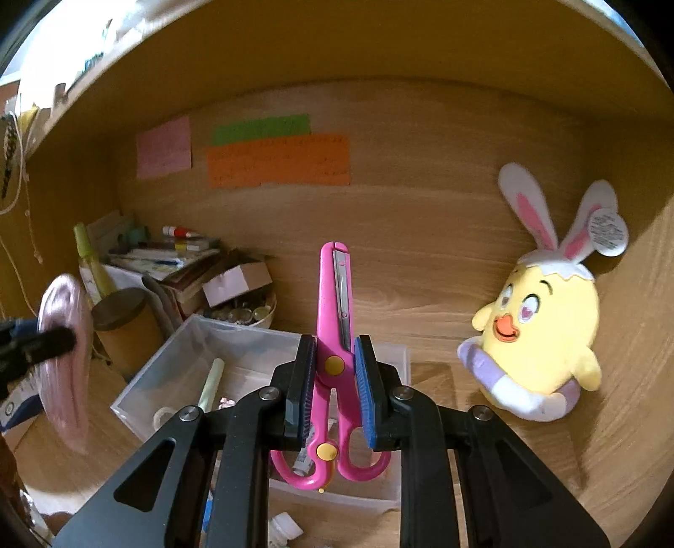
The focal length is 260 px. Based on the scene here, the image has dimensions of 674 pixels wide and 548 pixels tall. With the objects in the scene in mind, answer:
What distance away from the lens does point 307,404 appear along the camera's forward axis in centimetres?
7.8

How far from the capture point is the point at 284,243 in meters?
0.352

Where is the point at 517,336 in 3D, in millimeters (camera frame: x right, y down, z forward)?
(179, 54, 201)

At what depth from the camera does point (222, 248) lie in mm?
377

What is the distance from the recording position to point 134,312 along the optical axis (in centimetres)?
23.5

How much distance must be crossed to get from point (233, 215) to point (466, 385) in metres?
0.392

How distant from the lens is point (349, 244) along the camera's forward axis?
1.090 ft

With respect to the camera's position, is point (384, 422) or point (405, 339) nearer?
point (384, 422)

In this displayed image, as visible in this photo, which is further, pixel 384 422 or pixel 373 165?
pixel 373 165

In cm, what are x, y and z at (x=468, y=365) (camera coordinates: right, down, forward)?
(14.3, 8.9, 23.6)

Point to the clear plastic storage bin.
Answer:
(177, 371)

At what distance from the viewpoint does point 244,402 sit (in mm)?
72

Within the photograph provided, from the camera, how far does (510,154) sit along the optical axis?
226mm

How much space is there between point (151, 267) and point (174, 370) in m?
0.133

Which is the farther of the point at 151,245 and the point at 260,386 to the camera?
the point at 151,245

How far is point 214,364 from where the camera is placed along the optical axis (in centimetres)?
29.6

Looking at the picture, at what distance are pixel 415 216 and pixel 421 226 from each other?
13 mm

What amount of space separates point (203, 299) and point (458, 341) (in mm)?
376
